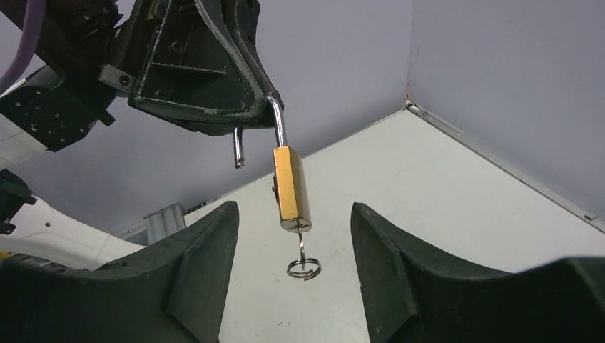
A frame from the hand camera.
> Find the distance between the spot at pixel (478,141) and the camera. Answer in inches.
31.0 inches
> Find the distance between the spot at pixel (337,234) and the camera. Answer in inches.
26.0 inches
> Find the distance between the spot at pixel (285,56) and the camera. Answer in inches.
28.0 inches
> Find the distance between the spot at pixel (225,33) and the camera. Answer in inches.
6.5 inches
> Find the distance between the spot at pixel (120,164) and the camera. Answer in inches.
26.8 inches
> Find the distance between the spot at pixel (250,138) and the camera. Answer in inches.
31.4 inches
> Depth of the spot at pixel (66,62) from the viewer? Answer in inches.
9.0 inches
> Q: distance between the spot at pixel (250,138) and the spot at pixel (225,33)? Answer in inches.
25.2 inches
